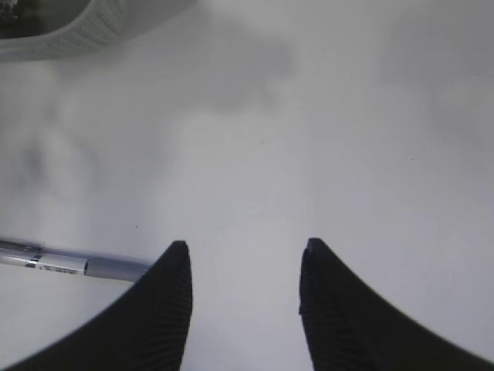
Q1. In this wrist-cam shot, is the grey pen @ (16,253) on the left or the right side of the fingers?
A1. left

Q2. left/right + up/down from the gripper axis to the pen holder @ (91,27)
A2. 75 mm left / 59 mm up

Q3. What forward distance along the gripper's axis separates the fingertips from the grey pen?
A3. 124 mm

